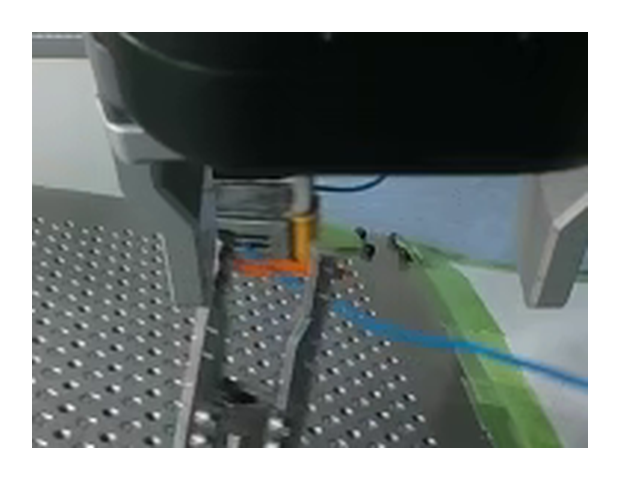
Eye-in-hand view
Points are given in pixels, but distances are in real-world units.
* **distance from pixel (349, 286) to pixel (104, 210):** 189 mm
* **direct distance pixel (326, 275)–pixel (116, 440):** 225 mm
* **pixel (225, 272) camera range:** 211 mm
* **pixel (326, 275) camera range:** 218 mm
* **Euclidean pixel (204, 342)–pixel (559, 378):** 391 mm
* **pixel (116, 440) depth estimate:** 406 mm
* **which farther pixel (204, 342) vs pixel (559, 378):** pixel (559, 378)
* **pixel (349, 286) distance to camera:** 617 mm
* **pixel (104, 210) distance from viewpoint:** 653 mm
